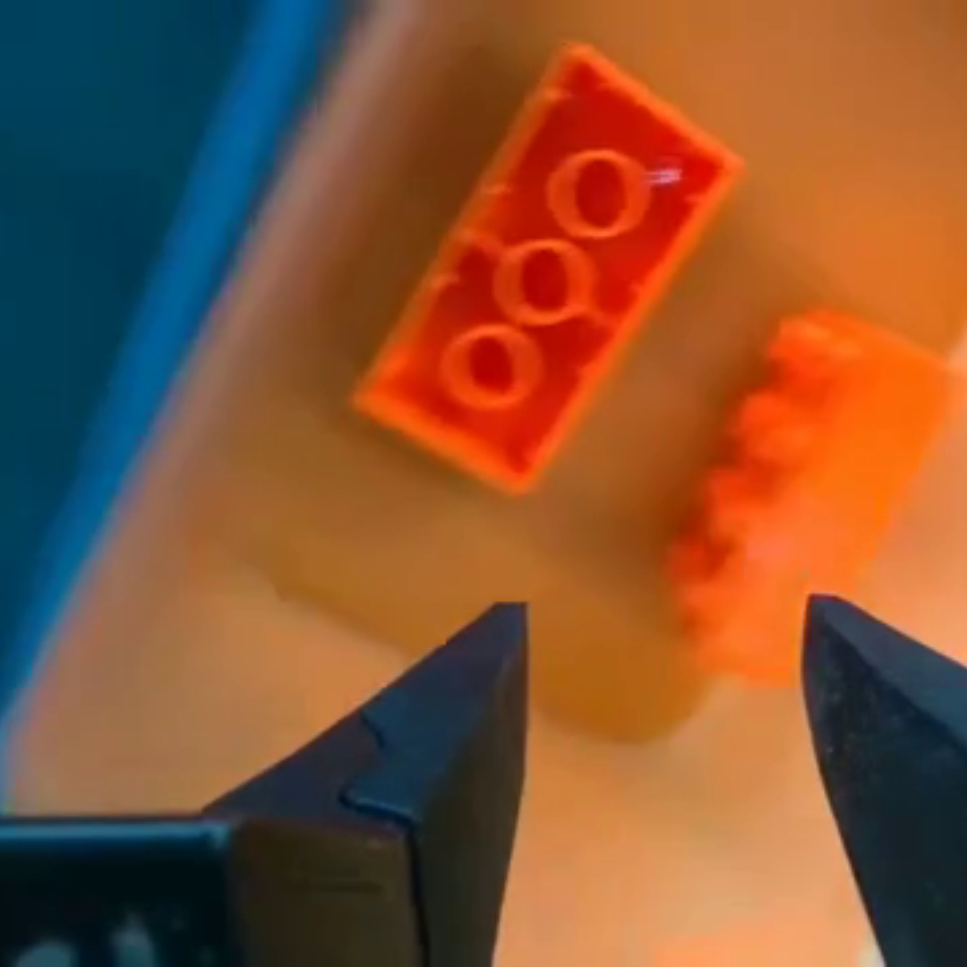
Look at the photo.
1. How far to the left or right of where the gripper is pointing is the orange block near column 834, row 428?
0.033 metres to the right
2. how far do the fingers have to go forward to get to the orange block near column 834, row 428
about 0.055 metres
